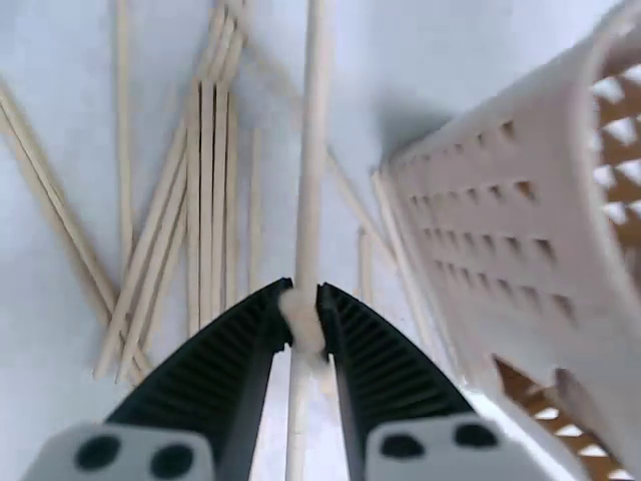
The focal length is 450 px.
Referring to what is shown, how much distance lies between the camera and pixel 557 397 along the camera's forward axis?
0.157 meters

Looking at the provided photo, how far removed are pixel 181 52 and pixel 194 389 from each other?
18.7cm

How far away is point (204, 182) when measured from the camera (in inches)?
8.78

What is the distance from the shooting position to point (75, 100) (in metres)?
0.217

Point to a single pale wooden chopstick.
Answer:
(312, 150)

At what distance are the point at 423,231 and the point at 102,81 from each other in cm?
17.1

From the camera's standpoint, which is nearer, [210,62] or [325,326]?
[325,326]

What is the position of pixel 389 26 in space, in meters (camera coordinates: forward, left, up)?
(0.237, -0.032, 0.112)

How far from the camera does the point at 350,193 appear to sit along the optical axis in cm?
23.8

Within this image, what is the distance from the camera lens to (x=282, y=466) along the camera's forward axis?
0.777 feet

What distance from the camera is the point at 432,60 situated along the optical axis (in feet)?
0.791

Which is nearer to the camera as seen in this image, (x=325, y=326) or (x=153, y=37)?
(x=325, y=326)

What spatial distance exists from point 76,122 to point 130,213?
0.050 m

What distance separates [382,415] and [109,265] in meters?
0.182

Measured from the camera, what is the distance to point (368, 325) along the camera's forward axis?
11.7 cm

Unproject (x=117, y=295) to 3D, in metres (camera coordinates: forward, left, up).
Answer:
(0.225, 0.105, -0.027)

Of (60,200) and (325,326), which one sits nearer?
(325,326)

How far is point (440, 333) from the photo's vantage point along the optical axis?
0.804ft
